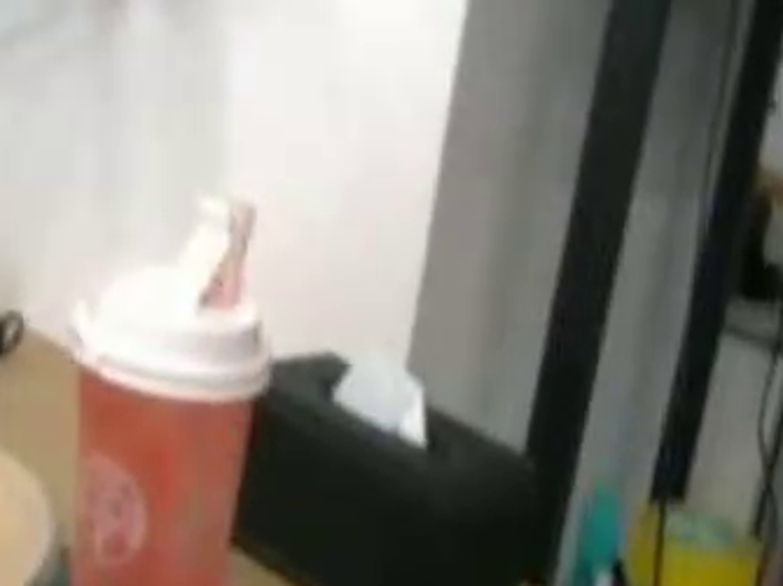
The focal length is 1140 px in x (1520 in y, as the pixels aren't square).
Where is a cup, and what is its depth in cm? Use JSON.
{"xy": [169, 365], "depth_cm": 46.6}
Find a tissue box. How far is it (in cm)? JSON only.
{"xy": [410, 540], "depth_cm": 73.7}
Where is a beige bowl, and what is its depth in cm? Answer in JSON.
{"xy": [5, 545], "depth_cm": 63.2}
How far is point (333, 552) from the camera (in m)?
0.774
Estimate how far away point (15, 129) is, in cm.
115.1
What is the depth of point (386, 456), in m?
0.752
